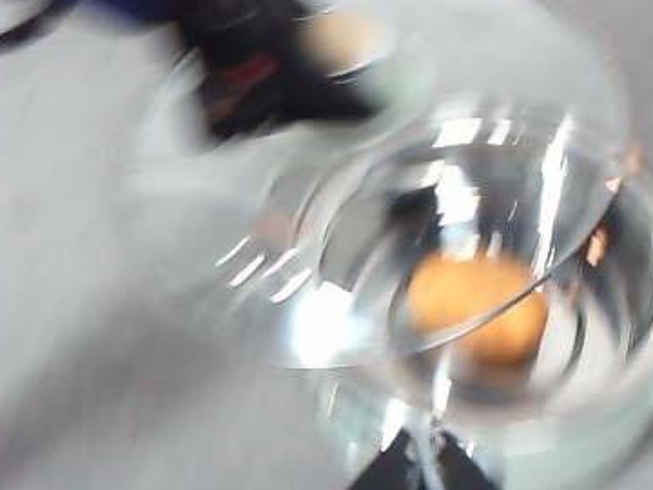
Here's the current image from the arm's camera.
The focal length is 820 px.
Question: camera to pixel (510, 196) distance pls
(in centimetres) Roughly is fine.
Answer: 51 cm

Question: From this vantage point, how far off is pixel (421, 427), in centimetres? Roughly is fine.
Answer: 42 cm

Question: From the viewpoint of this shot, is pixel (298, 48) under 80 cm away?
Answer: Yes

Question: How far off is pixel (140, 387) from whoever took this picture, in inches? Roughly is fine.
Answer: 24 in

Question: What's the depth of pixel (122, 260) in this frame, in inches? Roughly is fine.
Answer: 27 in

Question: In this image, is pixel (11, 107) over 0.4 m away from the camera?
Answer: Yes

